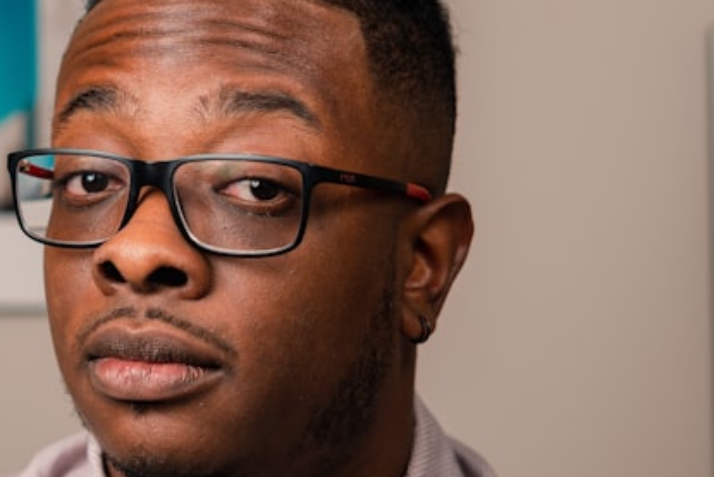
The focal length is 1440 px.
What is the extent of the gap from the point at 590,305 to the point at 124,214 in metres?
1.16

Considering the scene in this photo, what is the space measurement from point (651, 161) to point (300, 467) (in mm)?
1121

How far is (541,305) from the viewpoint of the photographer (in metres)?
2.13

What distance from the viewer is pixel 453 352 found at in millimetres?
2117

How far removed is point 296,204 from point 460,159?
1.00 m

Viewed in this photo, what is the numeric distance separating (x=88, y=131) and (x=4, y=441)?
1.00 meters

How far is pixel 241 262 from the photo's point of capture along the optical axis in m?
1.12

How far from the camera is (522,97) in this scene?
212cm

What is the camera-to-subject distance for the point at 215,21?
1.16 meters

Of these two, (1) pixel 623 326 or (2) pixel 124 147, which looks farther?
(1) pixel 623 326

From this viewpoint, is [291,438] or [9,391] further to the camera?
[9,391]

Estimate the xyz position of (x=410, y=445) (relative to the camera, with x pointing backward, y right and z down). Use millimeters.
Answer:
(-1321, 47, 187)

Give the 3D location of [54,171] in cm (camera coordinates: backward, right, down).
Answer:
(-117, -25, -6)

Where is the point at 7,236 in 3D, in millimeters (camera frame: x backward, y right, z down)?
(-2009, -497, -2)

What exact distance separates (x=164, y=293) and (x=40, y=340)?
993 millimetres

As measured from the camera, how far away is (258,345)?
1.11m

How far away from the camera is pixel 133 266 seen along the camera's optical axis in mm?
1085

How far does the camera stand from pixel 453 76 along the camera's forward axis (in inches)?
53.5

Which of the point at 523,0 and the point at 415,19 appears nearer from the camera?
the point at 415,19

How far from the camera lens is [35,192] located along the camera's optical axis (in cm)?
123

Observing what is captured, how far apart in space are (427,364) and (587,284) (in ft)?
0.85
